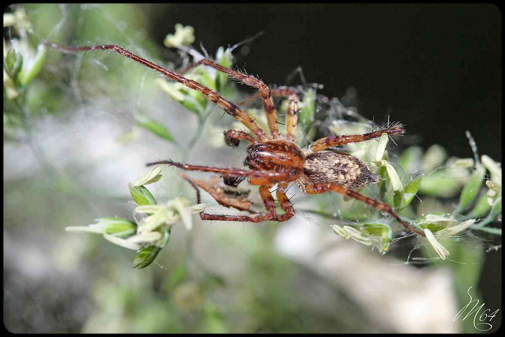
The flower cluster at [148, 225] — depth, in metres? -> 0.024 meters
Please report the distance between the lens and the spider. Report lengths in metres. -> 0.030 meters
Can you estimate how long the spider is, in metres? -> 0.021 meters
